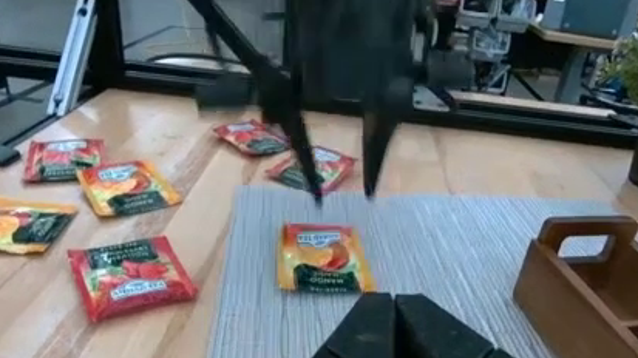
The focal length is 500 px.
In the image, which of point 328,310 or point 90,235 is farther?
point 90,235

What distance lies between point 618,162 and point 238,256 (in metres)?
0.48

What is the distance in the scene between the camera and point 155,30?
3.60 m

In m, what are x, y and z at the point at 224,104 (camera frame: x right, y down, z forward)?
(-0.058, -0.046, 0.319)

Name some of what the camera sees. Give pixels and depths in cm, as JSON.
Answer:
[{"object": "orange packet", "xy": [320, 260], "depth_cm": 35.5}]

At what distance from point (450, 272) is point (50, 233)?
0.29 meters

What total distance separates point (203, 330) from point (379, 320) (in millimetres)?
229

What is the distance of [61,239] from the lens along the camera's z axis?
14.26 inches

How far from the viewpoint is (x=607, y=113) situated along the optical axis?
69.9cm

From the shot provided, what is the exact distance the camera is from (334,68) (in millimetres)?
281

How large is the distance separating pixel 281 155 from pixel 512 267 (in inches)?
10.12

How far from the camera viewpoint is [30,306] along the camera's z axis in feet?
0.98

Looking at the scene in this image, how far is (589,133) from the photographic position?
63.1 cm

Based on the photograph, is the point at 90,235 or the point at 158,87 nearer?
the point at 90,235

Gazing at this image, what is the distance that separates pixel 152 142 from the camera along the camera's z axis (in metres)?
0.53

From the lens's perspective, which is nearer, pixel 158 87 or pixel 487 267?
pixel 487 267

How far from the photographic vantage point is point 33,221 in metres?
0.37

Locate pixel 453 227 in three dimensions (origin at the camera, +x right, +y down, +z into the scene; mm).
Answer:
(115, 42, 420)
